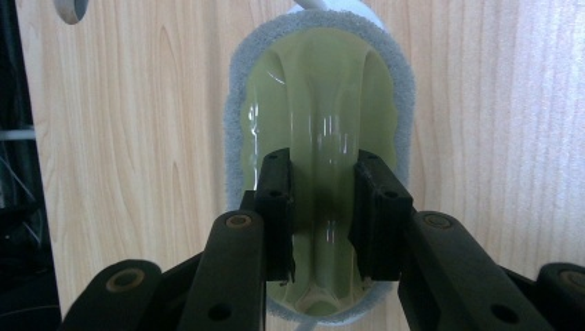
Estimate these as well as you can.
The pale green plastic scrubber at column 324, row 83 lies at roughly 9.4 cm from the camera.
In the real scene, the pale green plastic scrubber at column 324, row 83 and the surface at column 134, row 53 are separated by 19.6 cm, point to point.
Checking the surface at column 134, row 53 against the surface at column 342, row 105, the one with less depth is the surface at column 342, row 105.
